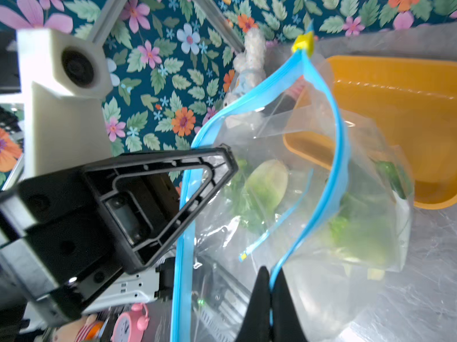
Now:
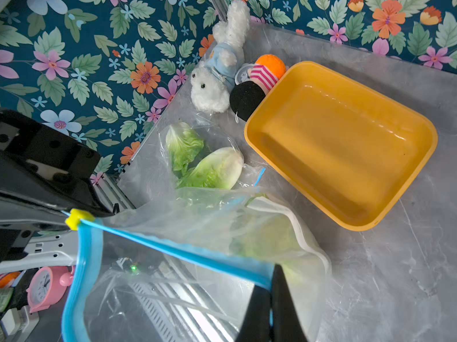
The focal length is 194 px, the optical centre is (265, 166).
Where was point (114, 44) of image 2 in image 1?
[156, 100]
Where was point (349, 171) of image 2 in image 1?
[407, 150]
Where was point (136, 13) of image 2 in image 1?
[169, 69]
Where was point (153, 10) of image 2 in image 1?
[182, 62]
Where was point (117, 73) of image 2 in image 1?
[161, 123]
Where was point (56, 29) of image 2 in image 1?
[113, 98]
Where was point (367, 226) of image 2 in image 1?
[453, 200]
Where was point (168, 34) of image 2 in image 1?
[196, 80]
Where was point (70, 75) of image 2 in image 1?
[126, 134]
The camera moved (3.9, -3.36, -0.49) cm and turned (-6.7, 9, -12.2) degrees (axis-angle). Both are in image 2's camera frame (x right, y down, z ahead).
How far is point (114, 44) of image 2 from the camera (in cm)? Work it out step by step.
In image 1: (156, 100)
Lens distortion: small, but non-square pixels can throw off triangulation
Estimated depth ≈ 57.2 cm
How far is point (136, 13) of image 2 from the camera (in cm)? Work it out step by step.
In image 1: (169, 69)
Lens distortion: small, but non-square pixels can throw off triangulation
Estimated depth ≈ 57.6 cm
